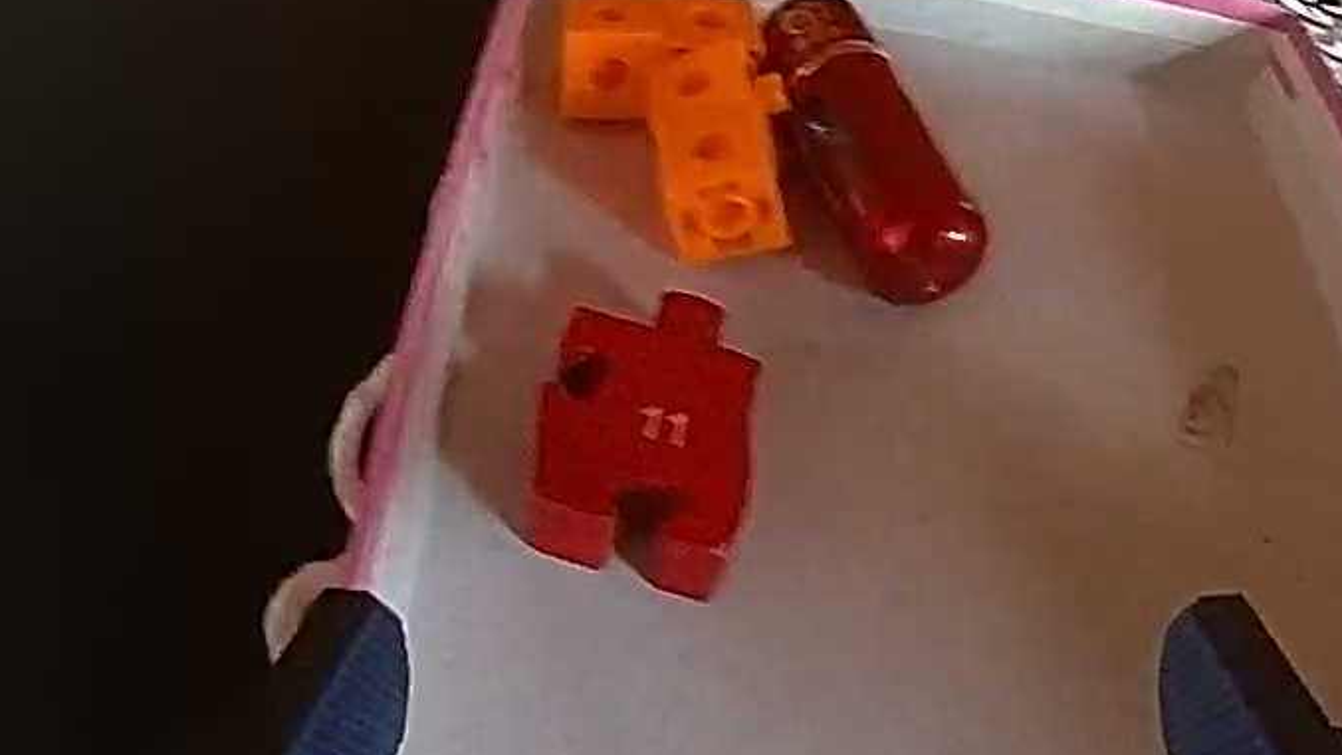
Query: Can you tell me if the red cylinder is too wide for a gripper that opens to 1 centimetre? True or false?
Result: True.
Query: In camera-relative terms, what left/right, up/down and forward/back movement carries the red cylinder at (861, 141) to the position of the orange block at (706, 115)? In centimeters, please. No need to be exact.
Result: 3 left, then 0 up, then 1 back
